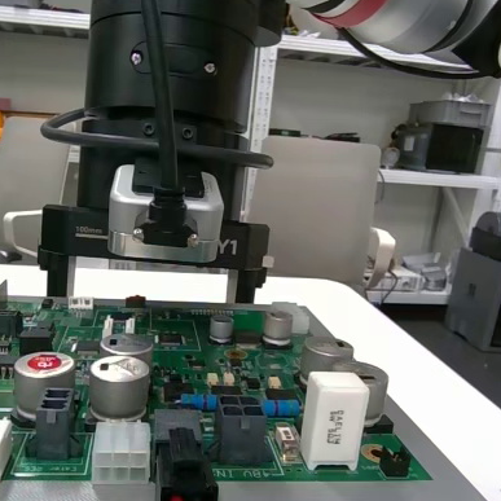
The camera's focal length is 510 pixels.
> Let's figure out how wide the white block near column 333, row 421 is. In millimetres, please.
roughly 17mm
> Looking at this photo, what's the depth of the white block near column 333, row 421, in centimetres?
roughly 13.7cm
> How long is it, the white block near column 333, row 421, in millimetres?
roughly 25mm
